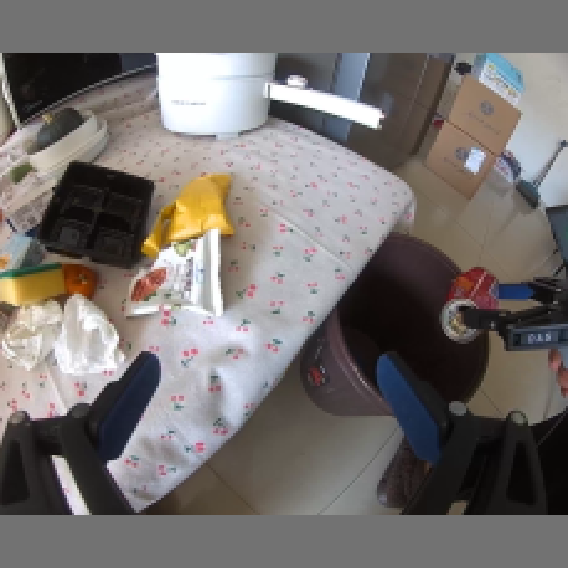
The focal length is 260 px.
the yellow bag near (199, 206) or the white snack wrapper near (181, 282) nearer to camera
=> the white snack wrapper
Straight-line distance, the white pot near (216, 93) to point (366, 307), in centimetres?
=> 47.7 cm
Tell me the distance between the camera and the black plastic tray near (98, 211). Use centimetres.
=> 20.8 cm
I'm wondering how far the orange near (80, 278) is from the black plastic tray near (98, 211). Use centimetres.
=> 7.2 cm
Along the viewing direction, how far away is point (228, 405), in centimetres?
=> 18.8 cm
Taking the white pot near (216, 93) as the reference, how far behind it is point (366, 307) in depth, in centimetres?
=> 17.9 cm
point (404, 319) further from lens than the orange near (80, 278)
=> yes
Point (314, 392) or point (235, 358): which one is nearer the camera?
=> point (235, 358)
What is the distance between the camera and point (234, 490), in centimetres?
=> 36.6 cm
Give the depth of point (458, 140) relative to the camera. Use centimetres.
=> 90.2 cm
